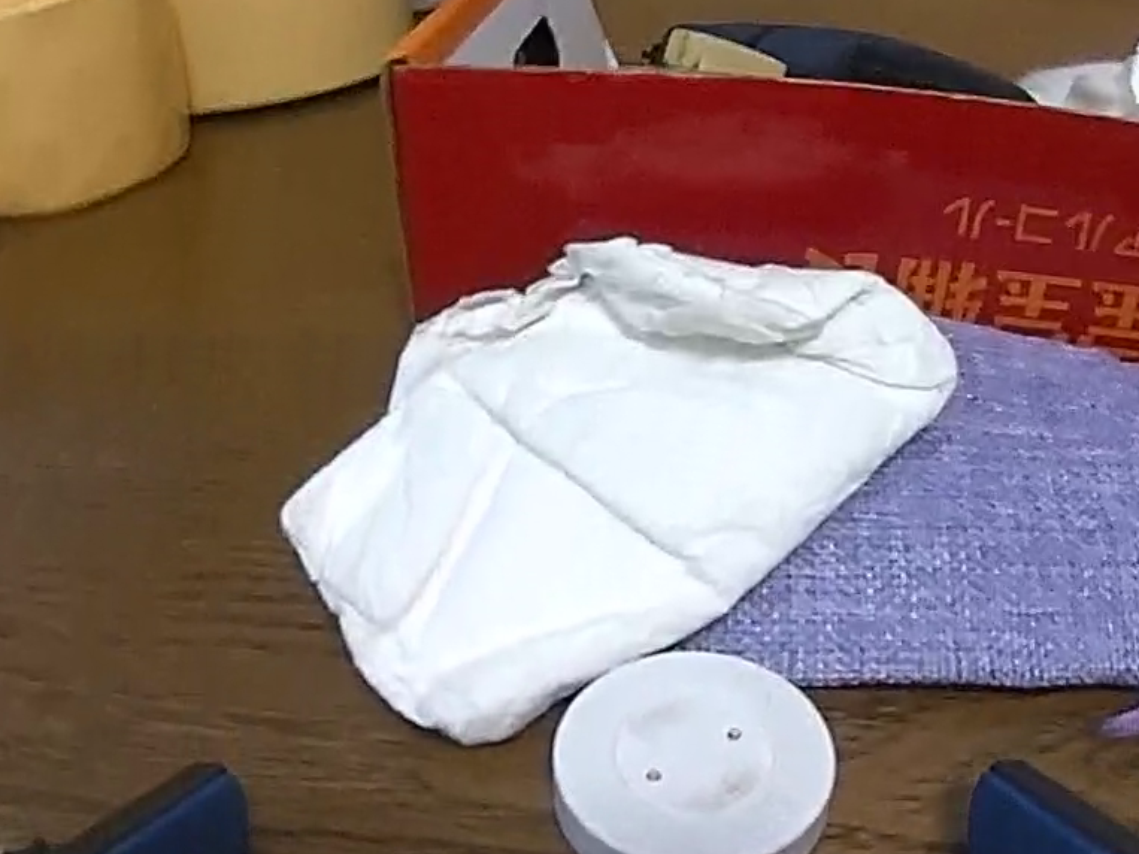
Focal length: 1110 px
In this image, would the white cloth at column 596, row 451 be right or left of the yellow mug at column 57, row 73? right
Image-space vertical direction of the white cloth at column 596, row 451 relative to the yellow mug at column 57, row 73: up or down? down
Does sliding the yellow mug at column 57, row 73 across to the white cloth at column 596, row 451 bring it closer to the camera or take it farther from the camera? closer
